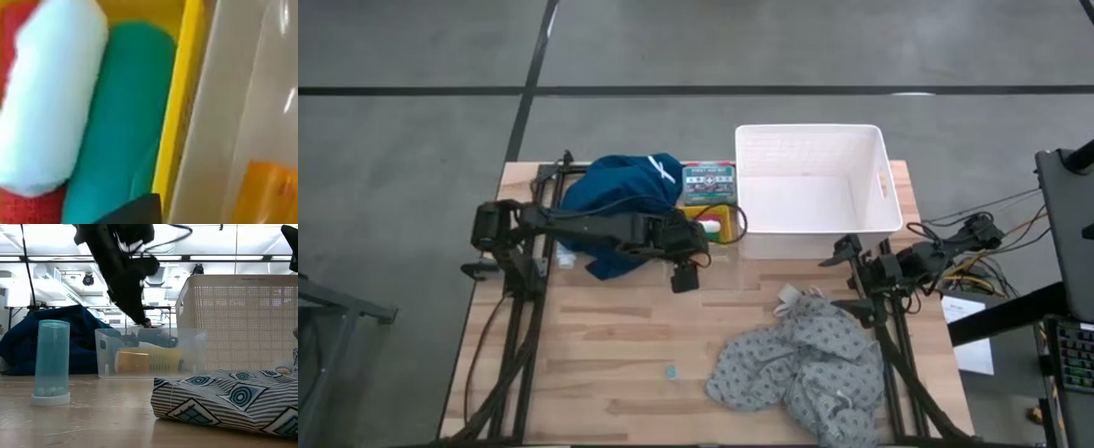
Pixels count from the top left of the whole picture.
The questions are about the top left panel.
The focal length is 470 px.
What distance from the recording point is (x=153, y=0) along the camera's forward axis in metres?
0.225

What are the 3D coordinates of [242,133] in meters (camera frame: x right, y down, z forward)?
(0.043, 0.010, 0.215)

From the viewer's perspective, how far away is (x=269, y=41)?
0.718 ft

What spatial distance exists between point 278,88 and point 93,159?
0.297 ft

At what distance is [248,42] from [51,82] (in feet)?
0.310

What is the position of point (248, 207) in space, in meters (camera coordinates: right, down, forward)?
(0.038, 0.037, 0.177)

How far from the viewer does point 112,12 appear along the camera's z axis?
0.244 meters

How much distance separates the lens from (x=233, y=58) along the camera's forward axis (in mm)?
223

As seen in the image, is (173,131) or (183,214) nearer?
(173,131)

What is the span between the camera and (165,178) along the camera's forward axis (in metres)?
0.167

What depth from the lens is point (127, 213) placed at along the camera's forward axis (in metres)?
0.094

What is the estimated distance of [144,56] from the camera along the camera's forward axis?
19.9 cm

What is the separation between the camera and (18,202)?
0.196 metres

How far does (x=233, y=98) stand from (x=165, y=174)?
6.9cm

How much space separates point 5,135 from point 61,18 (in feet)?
0.160

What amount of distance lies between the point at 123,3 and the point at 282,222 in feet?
0.425

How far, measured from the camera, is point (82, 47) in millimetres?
188

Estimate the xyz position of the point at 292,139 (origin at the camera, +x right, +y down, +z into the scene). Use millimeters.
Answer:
(65, 12, 206)

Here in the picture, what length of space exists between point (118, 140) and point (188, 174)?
5.1 centimetres
